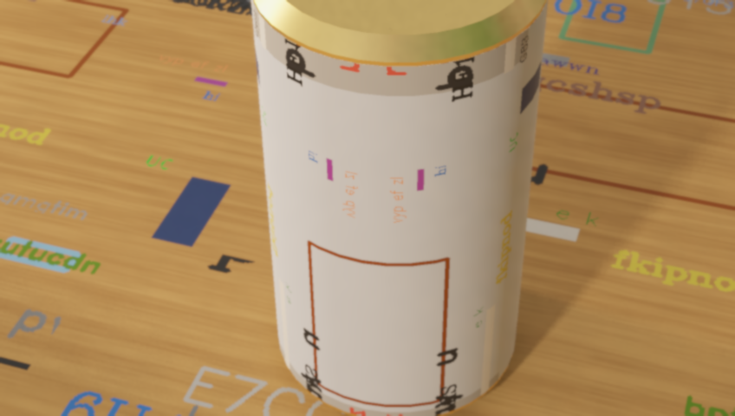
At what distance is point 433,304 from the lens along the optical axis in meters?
0.31

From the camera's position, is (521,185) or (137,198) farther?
(137,198)

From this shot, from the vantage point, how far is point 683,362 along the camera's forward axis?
35.8 cm

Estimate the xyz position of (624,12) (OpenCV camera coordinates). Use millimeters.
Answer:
(97, -74, 491)

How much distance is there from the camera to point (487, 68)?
270 mm

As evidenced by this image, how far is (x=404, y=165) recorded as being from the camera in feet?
0.92

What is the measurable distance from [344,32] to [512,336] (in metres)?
0.12

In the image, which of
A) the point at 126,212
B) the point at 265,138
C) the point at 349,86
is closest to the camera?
the point at 349,86

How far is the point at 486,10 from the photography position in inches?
10.63

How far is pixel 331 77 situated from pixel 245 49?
0.691 ft

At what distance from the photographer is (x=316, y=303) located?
319 millimetres

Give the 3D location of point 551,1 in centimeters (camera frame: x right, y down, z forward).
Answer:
(7.1, -7.9, 49.7)

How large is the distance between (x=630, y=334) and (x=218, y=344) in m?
0.12

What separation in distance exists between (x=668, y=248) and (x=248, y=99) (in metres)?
0.15

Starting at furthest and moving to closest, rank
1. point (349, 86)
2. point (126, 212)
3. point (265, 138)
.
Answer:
point (126, 212)
point (265, 138)
point (349, 86)

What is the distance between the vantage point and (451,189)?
28.8 centimetres

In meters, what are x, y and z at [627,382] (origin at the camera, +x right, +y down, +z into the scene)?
(0.071, 0.048, 0.353)

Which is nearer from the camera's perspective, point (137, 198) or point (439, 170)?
point (439, 170)

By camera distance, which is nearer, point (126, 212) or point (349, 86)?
point (349, 86)

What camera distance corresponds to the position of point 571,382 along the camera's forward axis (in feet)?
1.16

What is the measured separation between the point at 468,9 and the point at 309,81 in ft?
0.12

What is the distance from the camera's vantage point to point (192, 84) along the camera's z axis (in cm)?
45.9

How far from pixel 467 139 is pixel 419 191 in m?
0.02
